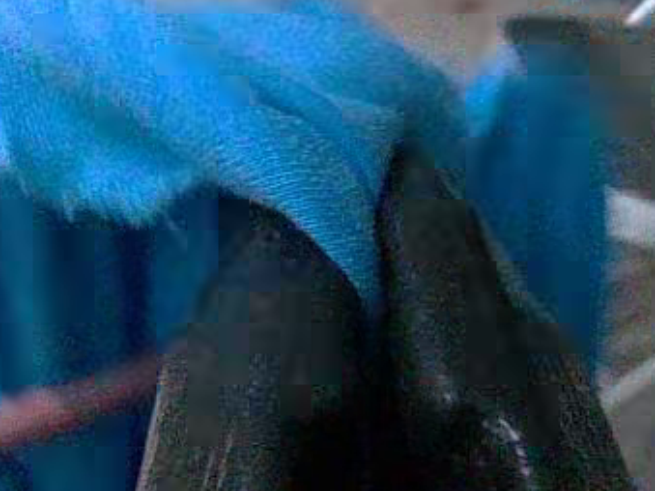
Compare the depth of point x=337, y=312 and point x=227, y=55. Which is farther?
a. point x=227, y=55
b. point x=337, y=312
a

For this image, determine the depth of the blue cloth at x=240, y=118.
a. 1.4 inches
b. 2.9 inches
c. 0.6 inches
b

I need to know which is nearer the camera, point x=484, y=300 or point x=205, y=29.
a. point x=205, y=29
b. point x=484, y=300
b

distance from camera to point x=290, y=314?
a. 3.8 inches
b. 2.4 inches
c. 5.8 inches
b

Guess how far point x=333, y=74 is from the lens.
a. 6.6 inches
b. 3.4 inches
c. 12.7 inches
b

Checking: how far is point x=33, y=28 from my camera right now?
a. 5.7 inches
b. 3.5 inches
b

